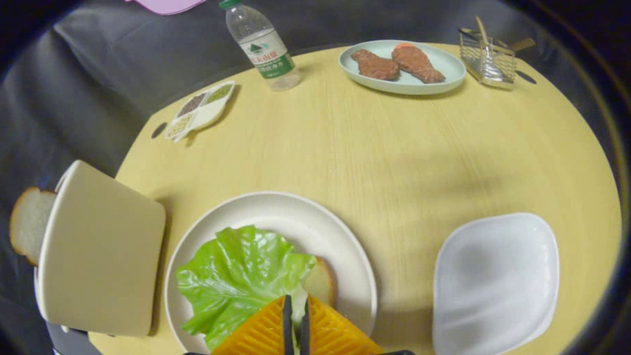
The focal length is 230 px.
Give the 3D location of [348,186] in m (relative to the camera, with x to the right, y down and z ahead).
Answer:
(0.034, 0.009, 0.225)

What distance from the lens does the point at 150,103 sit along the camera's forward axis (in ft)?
1.900

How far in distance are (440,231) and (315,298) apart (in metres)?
0.125

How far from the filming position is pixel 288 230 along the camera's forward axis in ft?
0.666

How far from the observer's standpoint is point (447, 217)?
0.179 meters

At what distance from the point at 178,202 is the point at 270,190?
0.154 meters

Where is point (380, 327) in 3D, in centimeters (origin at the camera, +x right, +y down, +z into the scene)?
(5.4, 13.0, 13.4)

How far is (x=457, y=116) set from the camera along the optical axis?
0.249 m

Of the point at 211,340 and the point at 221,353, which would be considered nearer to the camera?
the point at 221,353

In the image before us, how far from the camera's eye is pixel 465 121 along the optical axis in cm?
24.1

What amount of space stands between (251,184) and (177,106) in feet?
1.628

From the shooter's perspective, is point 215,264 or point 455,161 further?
point 455,161

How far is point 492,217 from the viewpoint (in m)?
0.160

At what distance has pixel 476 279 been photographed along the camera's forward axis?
0.433 feet

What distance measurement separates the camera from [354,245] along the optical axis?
0.165 meters

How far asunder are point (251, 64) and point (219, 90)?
20.9 cm

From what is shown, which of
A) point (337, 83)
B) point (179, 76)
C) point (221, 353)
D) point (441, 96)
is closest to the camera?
point (221, 353)

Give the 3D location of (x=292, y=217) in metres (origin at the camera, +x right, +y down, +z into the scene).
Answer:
(-0.021, 0.043, 0.207)

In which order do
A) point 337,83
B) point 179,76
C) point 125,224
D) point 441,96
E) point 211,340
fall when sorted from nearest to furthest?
point 211,340 → point 125,224 → point 441,96 → point 337,83 → point 179,76

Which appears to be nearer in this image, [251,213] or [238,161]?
[251,213]

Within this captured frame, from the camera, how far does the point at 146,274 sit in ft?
0.655

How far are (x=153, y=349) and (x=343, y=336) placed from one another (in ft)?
0.974

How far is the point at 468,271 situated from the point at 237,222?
8.88 inches
